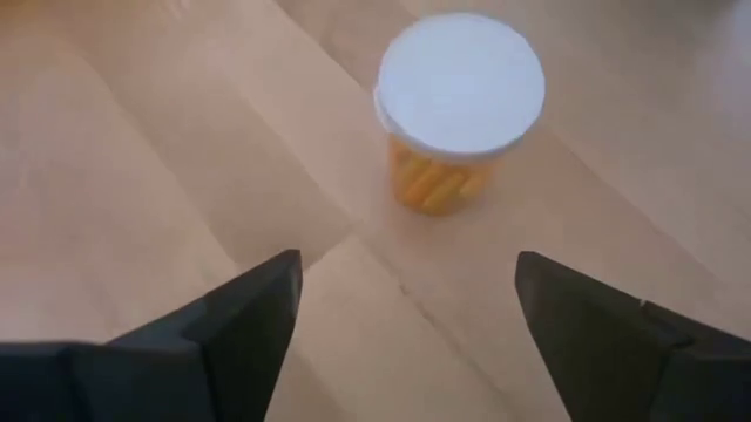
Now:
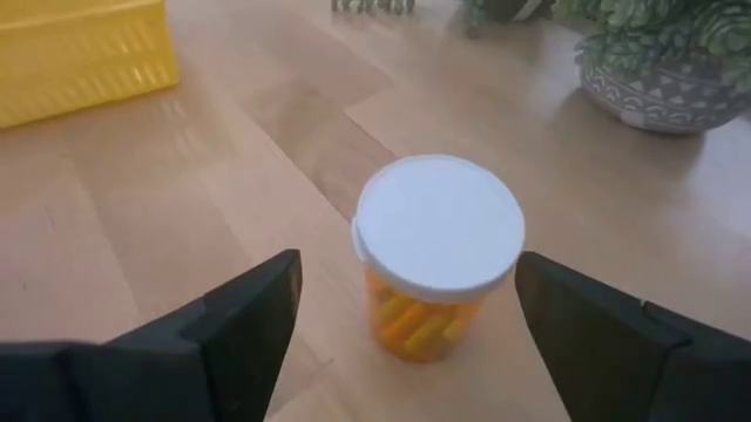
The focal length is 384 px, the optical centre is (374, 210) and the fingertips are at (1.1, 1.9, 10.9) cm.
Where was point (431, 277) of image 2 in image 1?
[448, 141]
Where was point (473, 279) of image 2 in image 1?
[490, 142]
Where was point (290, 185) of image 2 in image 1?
[303, 54]
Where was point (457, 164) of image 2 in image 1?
[483, 25]
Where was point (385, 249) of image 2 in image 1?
[407, 115]
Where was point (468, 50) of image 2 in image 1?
out of view
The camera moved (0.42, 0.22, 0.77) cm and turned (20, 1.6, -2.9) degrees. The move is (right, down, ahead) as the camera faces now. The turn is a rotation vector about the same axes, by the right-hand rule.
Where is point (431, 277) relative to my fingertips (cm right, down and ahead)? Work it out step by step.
In image 1: (448, 141)
Lens distortion: small, but the shift is too small to rely on once the turn is undone
Depth ≈ 9.1 cm
Right of the camera = (x - centre x) × depth / focal length = (431 - 374) × 9.1 / 384 = 1.4 cm
Down from the camera = (y - centre y) × depth / focal length = (277 - 210) × 9.1 / 384 = 1.6 cm
From the fingertips = (right, down, depth) - fingertips = (1.4, 1.6, 9.1) - (1.1, 1.9, 10.9) = (0.3, -0.3, -1.8) cm
Would closing now pinch that exact spot? yes
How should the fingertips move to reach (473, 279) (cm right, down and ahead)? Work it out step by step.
In image 1: (490, 142)
Lens distortion: small
With the camera's turn undone = (490, 142) rotated by (-20, -1.6, 2.9) degrees = (478, 283)
Disparity in x = 478 - 473 = 5 px, too small to triangulate
Depth ≈ 9.1 cm
Right of the camera = (x - centre x) × depth / focal length = (473 - 374) × 9.1 / 384 = 2.3 cm
Down from the camera = (y - centre y) × depth / focal length = (279 - 210) × 9.1 / 384 = 1.6 cm
From the fingertips = (right, down, depth) - fingertips = (2.3, 1.6, 9.1) - (1.1, 1.9, 10.9) = (1.2, -0.3, -1.8) cm
Would closing now pinch that exact spot? yes
